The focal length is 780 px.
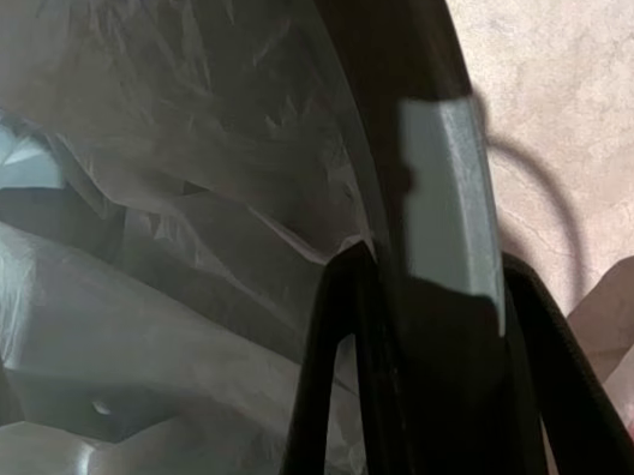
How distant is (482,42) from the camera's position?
0.364m

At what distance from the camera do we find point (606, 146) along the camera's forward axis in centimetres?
38.6

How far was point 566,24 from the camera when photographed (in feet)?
1.192

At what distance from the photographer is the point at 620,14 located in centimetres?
36.3

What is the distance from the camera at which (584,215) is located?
398 mm

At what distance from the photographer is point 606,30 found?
0.366 meters

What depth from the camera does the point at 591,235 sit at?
40.3cm

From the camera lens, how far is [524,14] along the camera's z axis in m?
0.360
